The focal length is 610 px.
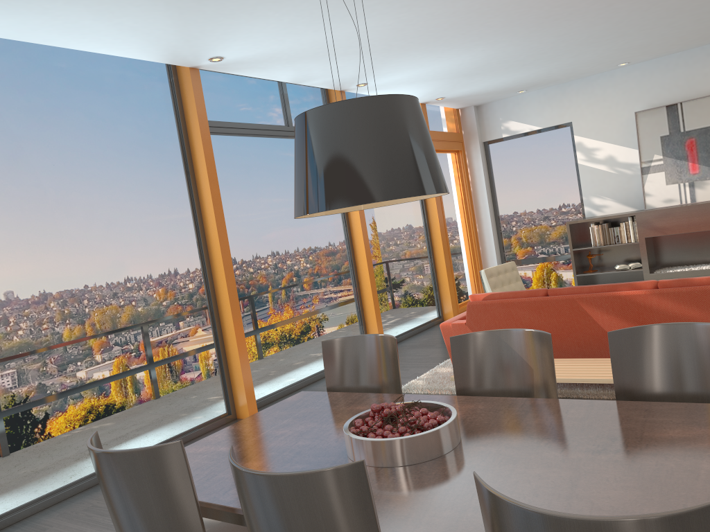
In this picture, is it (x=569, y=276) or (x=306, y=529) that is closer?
(x=306, y=529)

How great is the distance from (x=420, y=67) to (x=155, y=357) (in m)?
4.07

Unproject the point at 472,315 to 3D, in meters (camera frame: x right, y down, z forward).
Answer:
(0.95, 0.44, 4.96)

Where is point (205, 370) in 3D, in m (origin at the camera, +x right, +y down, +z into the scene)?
(-1.31, 0.96, 5.40)

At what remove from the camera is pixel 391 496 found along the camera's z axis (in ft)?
6.12

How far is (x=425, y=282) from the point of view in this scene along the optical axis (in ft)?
28.6

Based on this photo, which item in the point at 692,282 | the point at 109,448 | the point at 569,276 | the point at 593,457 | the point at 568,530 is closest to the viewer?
the point at 568,530

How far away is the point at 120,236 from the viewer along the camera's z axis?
191 inches

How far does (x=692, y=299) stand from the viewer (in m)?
4.03

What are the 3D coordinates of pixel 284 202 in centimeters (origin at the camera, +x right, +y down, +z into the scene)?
(-74, -61, 646)

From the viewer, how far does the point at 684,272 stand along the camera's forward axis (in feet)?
25.5

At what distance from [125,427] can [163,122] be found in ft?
8.35

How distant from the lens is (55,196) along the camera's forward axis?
14.6 feet

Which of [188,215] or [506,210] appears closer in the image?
[188,215]

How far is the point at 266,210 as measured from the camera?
20.4 feet

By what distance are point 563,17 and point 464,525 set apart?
5254 mm

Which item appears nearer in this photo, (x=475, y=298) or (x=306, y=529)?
(x=306, y=529)

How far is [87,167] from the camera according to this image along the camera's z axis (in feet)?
15.4

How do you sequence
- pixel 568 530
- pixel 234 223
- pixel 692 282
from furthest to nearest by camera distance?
pixel 234 223
pixel 692 282
pixel 568 530

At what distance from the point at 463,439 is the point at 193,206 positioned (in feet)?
12.7

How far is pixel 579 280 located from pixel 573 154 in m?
1.91

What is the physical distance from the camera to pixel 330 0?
433cm

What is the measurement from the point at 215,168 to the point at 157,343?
63.3 inches
